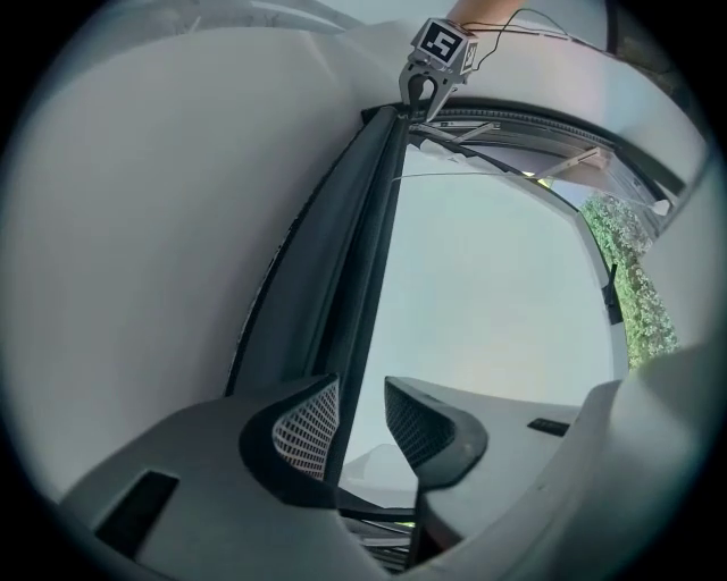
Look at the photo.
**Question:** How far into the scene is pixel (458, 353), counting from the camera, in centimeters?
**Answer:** Looks like 22 centimeters.

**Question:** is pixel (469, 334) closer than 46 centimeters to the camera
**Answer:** Yes

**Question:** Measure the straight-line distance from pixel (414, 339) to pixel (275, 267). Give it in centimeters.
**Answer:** I'd say 22 centimeters.

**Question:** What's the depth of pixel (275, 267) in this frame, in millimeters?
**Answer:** I'd say 231 millimeters.

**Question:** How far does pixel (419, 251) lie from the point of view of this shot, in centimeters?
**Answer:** 29 centimeters.

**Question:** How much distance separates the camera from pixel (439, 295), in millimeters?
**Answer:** Close to 257 millimeters.

